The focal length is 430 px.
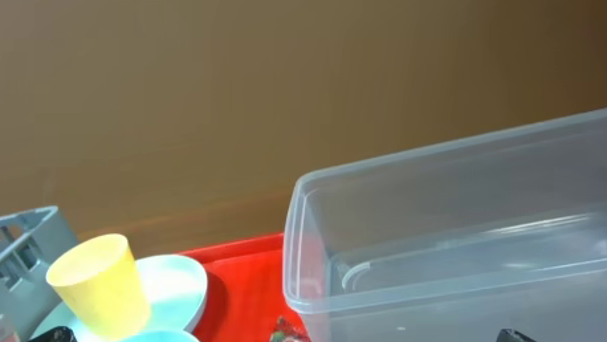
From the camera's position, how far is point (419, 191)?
1.271 feet

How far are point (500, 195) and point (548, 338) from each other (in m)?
0.16

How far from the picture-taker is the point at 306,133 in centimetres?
60.5

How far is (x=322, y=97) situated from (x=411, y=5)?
6.10 inches

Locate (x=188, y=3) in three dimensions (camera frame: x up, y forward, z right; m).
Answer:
(0.211, 0.546, -0.145)

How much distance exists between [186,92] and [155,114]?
5.7 centimetres

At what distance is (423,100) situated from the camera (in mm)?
582

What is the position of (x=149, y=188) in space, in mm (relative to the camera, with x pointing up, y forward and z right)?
(-27, 646, -236)

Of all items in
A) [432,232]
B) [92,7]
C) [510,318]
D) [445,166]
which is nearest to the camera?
[510,318]

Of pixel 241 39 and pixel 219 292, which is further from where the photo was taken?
pixel 241 39

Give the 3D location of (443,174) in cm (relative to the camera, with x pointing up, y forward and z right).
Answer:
(-0.3, 37.9, 12.1)

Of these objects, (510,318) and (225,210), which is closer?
(510,318)

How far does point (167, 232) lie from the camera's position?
1.957 ft

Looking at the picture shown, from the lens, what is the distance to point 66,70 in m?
0.58

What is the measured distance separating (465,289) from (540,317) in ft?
0.17

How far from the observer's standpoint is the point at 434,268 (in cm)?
38.9

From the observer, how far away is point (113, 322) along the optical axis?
378 millimetres

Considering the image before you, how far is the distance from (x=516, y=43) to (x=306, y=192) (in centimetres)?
36.2

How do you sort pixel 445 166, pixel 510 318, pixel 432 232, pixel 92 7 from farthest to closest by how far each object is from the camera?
pixel 92 7 > pixel 432 232 > pixel 445 166 > pixel 510 318

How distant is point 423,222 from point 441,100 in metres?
0.24

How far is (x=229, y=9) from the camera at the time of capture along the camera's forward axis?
1.797ft

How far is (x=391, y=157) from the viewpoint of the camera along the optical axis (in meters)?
0.38

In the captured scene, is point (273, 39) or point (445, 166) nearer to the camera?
point (445, 166)
